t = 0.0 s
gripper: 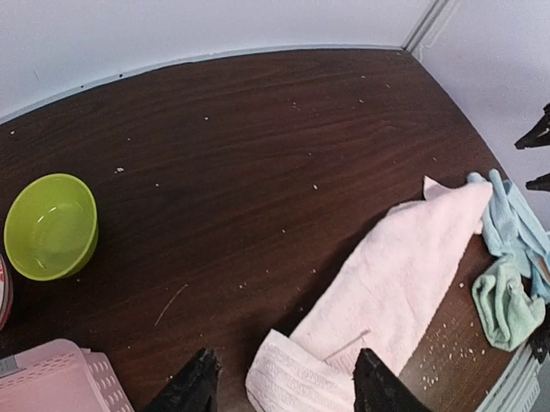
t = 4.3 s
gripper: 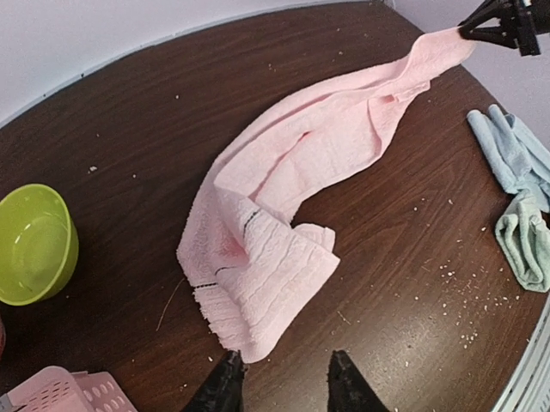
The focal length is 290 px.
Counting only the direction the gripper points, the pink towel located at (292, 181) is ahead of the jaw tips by 21.7 centimetres.
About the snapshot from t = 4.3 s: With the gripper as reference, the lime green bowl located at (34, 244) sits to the left.
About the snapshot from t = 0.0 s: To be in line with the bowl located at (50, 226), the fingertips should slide 26.2 centimetres to the left.
